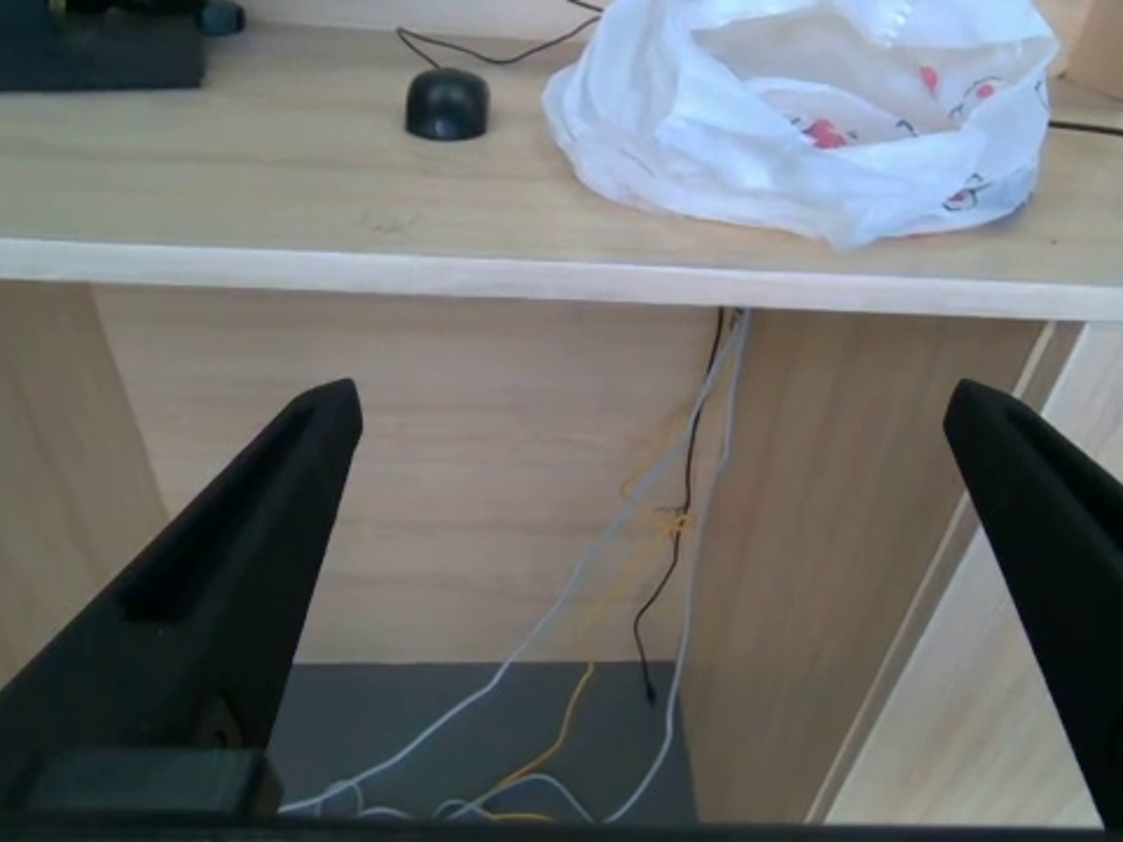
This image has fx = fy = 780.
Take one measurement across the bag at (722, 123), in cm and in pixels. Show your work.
Real span ~ 29.7 cm
Opposite edges: (548, 123), (1046, 123)
Span in the image = 1046 - 548 = 498 px
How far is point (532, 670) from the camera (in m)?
1.272
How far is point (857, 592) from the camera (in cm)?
63.3
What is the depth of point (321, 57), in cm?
63.2
